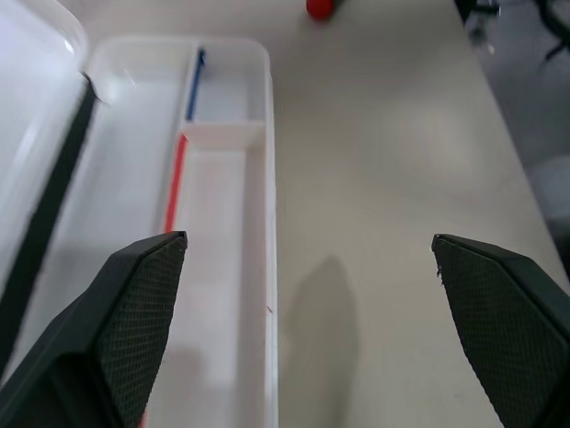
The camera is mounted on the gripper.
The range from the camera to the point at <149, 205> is 0.153 m.
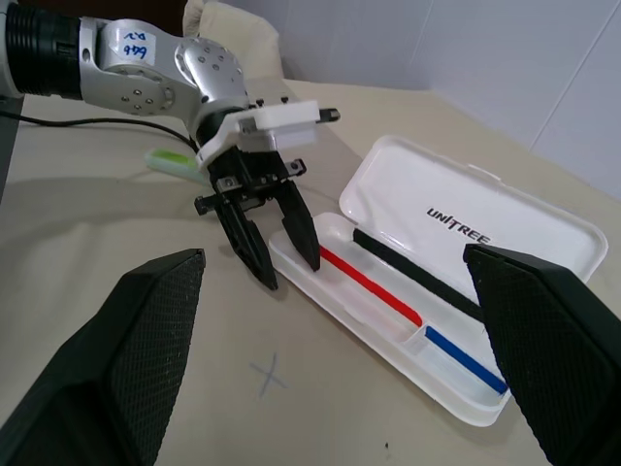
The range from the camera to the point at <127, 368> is 0.060 m.
